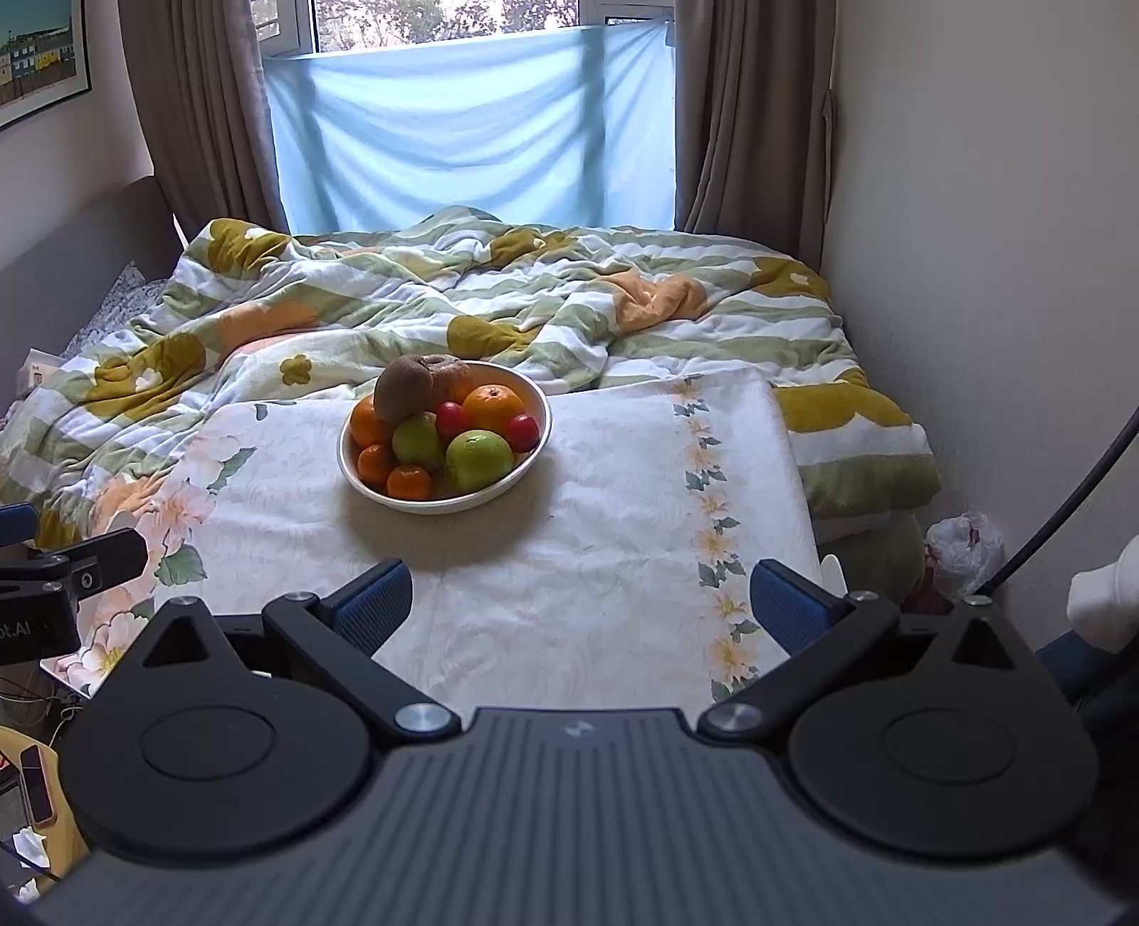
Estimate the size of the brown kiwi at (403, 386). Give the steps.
Physical span ≈ 5.3 cm
Endpoints: (403, 356), (403, 419)
Span in pixels = 419 − 356 = 63 px
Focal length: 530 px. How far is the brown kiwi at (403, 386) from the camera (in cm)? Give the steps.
Depth = focal length × physical span / span in pixels = 530 × 5.3 / 63 = 44.6 cm
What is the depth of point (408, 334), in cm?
91.2
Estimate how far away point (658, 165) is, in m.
1.471
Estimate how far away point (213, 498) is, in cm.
43.7
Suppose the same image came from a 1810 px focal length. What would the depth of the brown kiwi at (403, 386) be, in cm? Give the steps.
Depth = focal length × physical span / span in pixels = 1810 × 5.3 / 63 = 152.3 cm
